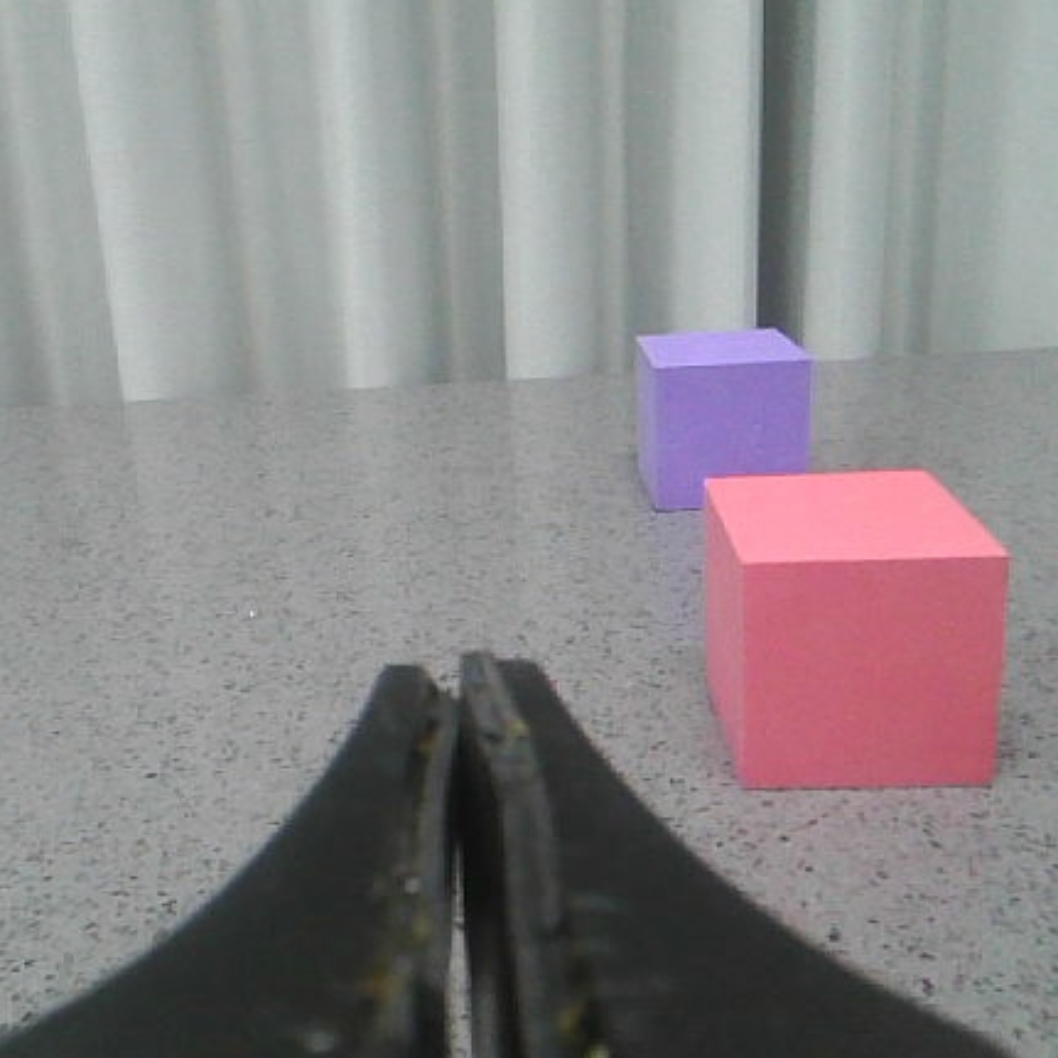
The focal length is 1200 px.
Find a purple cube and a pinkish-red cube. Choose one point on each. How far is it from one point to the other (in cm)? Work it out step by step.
Purple cube: at (722, 393), depth ≈ 47.0 cm
Pinkish-red cube: at (857, 585), depth ≈ 27.7 cm
Offset across the image ≈ 5.7 cm
Depth offset = 47.0 − 27.7 = 19.3 cm
Distance = √(offset across the image² + depth offset²) = √(5.7² + 19.3²) = 20.1 cm
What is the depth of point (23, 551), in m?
0.489
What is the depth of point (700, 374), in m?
0.468
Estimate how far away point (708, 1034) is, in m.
0.061
